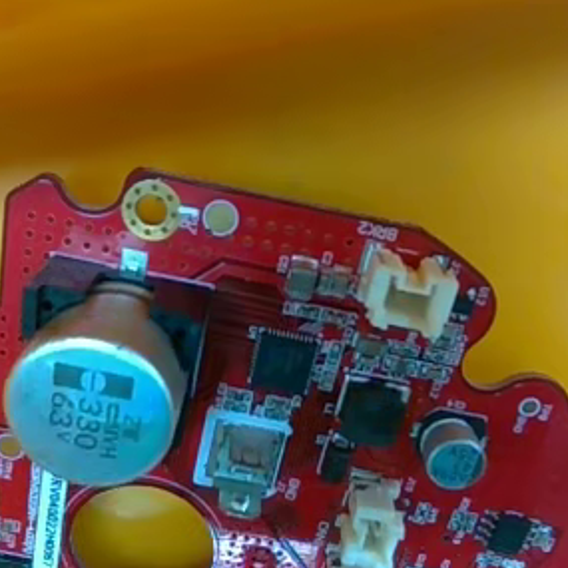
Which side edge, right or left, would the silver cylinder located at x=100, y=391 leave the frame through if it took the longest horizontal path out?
Right

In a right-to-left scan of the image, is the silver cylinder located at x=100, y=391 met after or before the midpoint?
After

